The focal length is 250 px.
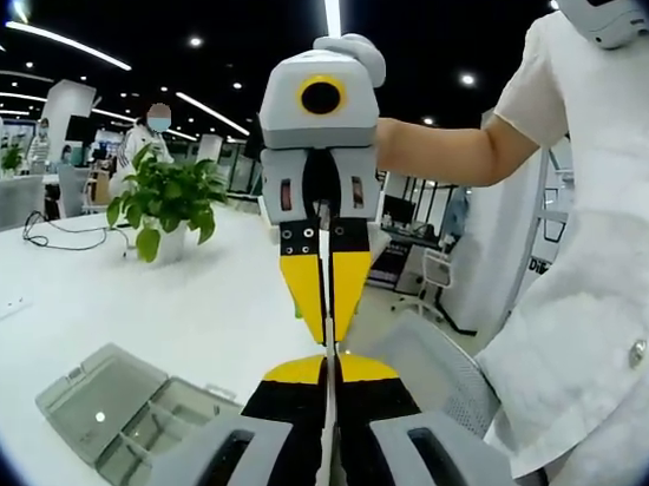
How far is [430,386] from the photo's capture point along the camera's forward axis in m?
0.21

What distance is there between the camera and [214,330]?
38.8 cm

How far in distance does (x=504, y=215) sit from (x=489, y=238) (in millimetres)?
286

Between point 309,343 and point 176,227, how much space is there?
1.475ft

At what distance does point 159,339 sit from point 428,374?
0.39m

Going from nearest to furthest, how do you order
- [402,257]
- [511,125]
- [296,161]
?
[296,161], [511,125], [402,257]

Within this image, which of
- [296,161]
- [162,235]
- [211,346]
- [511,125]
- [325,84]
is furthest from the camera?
[162,235]

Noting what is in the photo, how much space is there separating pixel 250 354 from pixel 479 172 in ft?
1.43

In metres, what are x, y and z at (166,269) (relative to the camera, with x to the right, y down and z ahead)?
(-0.411, 0.068, 0.554)

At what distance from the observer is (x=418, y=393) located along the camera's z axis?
8.63 inches

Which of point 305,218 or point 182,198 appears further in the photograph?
point 182,198

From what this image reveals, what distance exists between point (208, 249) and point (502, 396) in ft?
2.85

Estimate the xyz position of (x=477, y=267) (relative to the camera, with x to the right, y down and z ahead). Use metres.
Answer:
(1.502, 0.236, 2.114)

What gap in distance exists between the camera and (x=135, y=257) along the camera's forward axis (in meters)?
0.55

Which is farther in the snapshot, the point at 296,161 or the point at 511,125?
the point at 511,125

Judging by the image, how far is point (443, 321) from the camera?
2.36m

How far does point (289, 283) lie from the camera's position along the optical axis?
0.12 metres

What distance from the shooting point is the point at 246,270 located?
2.309ft

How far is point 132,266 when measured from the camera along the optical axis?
50.3cm

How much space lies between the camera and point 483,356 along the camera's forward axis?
18.9 cm

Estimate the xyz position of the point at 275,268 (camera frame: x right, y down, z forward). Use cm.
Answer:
(-15.8, 8.1, 78.9)

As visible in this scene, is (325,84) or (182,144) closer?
(325,84)

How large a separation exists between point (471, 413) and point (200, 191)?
26.70 inches
